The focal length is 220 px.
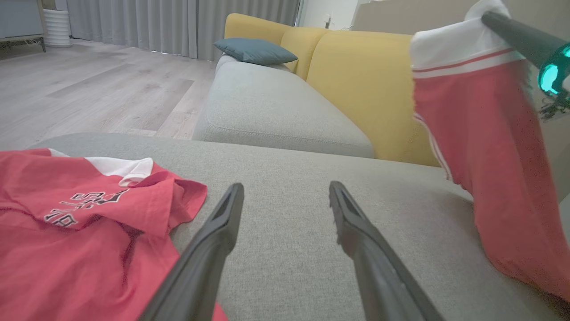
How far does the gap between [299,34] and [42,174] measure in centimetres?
202.2

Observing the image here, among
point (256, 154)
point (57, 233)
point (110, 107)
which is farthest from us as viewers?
point (110, 107)

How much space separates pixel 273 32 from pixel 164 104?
165.9 centimetres

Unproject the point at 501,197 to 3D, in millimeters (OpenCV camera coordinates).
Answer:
(235, 30, 227)

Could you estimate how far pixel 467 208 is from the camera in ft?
1.230

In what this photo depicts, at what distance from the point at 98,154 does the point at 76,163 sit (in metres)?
0.107

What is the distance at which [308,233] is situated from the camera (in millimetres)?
250

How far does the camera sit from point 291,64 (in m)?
1.799

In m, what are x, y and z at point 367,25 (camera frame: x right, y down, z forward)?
(0.555, -0.983, 1.448)

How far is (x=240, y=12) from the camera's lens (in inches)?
118.64

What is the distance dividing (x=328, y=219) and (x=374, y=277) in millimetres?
219

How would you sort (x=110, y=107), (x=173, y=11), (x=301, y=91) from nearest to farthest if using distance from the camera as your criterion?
(x=301, y=91), (x=110, y=107), (x=173, y=11)

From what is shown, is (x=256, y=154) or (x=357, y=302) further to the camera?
(x=256, y=154)

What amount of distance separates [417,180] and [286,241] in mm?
335

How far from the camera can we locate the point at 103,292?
14.7 centimetres

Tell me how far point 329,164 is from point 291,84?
80.1cm

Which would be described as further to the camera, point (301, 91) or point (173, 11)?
point (173, 11)

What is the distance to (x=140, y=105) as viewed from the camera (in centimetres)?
137.9

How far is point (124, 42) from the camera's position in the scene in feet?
9.562

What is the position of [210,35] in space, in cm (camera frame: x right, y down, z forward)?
(-107.7, -194.5, 310.5)

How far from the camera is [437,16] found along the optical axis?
923 mm

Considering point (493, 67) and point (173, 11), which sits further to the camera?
point (173, 11)

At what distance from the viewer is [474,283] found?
0.240 m
